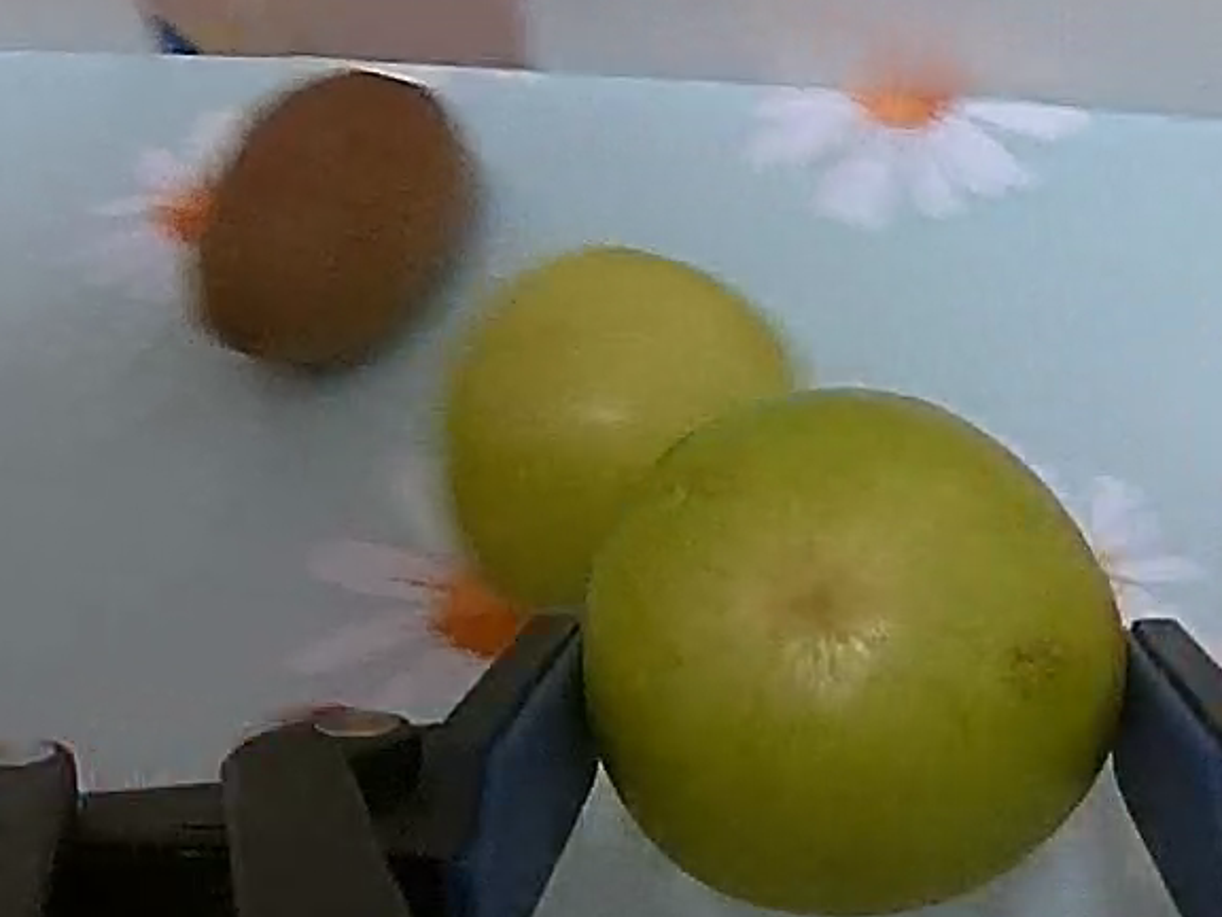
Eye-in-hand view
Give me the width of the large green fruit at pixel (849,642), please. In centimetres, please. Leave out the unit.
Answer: 4.4
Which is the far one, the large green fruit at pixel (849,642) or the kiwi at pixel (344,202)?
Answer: kiwi
